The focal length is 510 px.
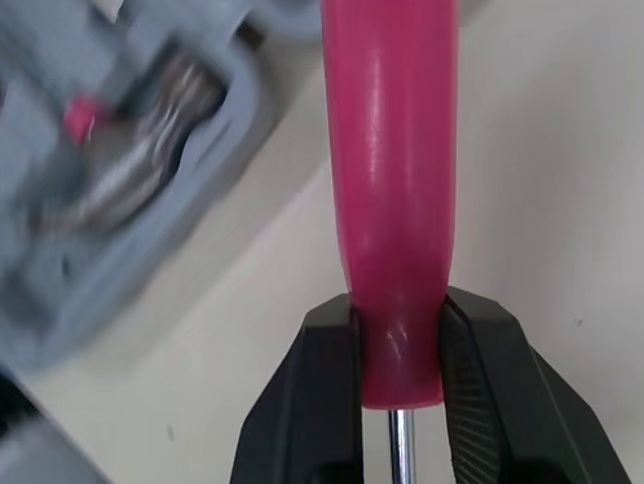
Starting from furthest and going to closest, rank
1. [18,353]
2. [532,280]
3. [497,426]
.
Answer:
[18,353] → [532,280] → [497,426]

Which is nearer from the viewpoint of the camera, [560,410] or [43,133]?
[560,410]

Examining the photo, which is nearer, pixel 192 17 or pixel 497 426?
pixel 497 426

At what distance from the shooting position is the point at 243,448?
6.2 centimetres

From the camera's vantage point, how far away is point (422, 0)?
0.076 meters

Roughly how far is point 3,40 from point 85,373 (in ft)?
0.363

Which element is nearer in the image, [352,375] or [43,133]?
[352,375]

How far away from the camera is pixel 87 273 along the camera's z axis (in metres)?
0.162

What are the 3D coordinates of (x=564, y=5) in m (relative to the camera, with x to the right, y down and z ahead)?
(0.062, -0.060, 0.126)

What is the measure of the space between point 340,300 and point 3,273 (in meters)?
0.127

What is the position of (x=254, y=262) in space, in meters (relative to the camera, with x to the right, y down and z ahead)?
(-0.021, 0.006, 0.154)

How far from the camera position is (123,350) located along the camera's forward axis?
0.548 ft

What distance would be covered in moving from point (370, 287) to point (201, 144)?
0.249ft

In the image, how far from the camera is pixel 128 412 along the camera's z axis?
0.578 feet

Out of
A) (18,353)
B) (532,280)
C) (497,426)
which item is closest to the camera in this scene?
(497,426)

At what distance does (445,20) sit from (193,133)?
84 millimetres

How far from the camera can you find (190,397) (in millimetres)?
169

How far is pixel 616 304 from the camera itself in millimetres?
129

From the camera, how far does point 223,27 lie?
0.454 ft

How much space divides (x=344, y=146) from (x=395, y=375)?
0.134 ft

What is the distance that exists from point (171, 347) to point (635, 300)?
14.0 cm

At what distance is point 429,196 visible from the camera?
0.272ft

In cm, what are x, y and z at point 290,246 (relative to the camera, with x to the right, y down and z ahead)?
(-1.0, 0.2, 15.4)
